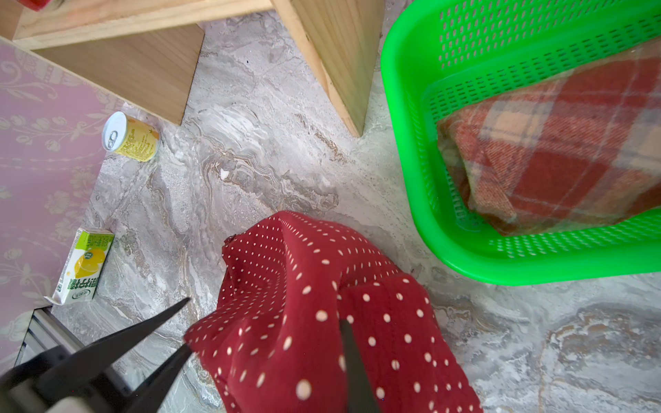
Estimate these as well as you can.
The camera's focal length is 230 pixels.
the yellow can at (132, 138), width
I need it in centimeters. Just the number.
7.0
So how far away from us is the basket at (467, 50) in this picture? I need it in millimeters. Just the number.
278
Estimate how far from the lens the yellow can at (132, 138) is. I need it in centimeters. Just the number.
44.5
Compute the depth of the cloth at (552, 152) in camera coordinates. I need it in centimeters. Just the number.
19.4
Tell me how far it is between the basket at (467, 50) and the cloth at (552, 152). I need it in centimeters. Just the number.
15.7
